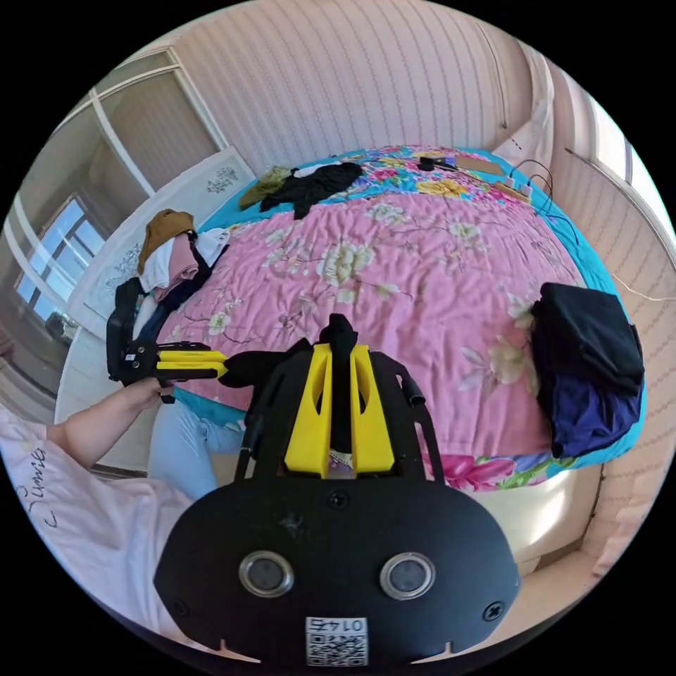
> Estimate, in the real 3D scene, the distance from point (356, 278) to point (391, 207). Give it in m.
0.297 m
> Report the depth value at point (176, 422). Give it in m.
0.364 m
> Estimate depth: point (356, 278). Give it in m.
0.394 m
> What is the true 3D distance from point (320, 287) to point (198, 325), in m?
0.369 m
> Is point (198, 325) more remote from the camera than point (376, 258)? (yes/no)
yes
